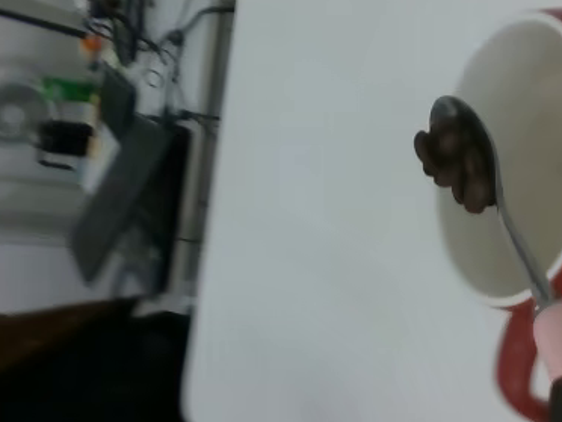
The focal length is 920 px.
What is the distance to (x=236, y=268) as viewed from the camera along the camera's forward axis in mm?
765

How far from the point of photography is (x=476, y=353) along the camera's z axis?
0.408 metres

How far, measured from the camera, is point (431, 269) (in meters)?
0.453

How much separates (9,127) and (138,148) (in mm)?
1456

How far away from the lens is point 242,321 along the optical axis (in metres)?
0.734

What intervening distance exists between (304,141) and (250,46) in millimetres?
179

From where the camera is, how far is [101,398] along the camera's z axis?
2198mm

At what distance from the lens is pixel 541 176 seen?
264 millimetres

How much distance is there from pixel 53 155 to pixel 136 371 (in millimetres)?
592

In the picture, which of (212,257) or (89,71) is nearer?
(212,257)

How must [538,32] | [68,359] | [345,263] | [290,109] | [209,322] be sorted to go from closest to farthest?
[538,32], [345,263], [290,109], [209,322], [68,359]

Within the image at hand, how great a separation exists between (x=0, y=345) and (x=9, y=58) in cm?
91.1

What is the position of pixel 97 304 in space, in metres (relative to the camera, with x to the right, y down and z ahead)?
(-0.480, 0.245, 2.417)

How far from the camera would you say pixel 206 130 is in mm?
1269

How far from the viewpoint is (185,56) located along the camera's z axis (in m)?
1.358

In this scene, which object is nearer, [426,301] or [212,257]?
[426,301]

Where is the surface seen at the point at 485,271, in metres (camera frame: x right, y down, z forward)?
(0.056, 0.017, 0.251)

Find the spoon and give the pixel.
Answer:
[524, 259]
